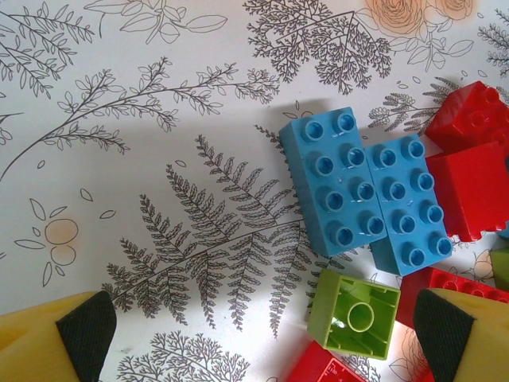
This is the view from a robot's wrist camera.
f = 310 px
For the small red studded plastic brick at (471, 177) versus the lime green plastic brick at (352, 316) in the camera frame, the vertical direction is up.
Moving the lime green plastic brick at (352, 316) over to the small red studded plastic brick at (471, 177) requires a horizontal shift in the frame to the right.
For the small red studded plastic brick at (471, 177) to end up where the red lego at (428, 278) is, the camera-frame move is 0.6 inches left, 1.9 inches down and 0.3 inches forward.
